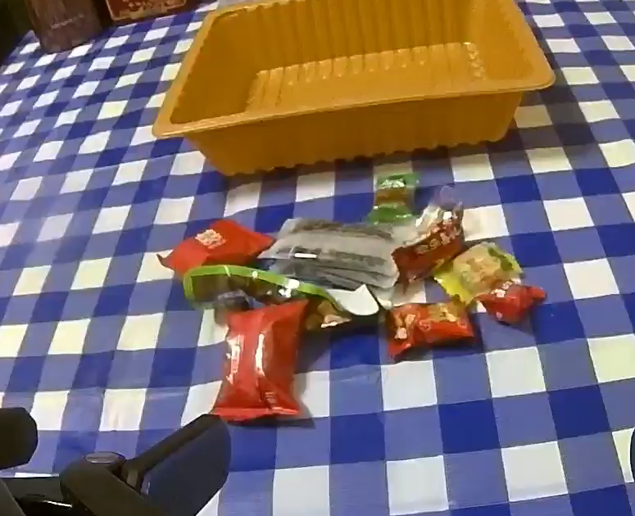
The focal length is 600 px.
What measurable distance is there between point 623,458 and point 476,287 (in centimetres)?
12.5

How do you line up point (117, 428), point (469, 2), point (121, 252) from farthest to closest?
point (469, 2)
point (121, 252)
point (117, 428)

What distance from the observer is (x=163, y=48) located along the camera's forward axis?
0.66 meters

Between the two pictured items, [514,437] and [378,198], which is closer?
[514,437]

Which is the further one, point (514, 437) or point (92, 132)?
point (92, 132)

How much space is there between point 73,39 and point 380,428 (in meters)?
0.67

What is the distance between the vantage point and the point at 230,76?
0.53m

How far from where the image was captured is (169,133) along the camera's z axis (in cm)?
40.3

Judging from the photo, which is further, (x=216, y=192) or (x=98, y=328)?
(x=216, y=192)

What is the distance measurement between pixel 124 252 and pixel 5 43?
0.76 metres

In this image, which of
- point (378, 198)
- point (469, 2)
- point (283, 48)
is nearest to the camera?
point (378, 198)

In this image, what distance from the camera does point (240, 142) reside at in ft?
1.38

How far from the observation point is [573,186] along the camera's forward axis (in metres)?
0.38

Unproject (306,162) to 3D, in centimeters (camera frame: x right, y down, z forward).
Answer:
(-0.9, -7.0, 44.7)

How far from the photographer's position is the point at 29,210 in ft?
1.62

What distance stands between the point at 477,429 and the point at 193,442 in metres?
0.20

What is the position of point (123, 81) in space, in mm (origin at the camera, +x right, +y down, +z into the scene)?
(-216, -189, 625)

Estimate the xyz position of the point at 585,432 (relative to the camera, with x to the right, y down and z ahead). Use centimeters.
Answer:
(12.5, 8.4, 26.4)

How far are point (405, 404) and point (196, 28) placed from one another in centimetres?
55.3

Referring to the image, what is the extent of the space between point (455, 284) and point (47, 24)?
649mm

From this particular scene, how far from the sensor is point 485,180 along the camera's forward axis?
40.2 cm

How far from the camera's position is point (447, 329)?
0.31 meters

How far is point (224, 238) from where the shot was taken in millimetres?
382
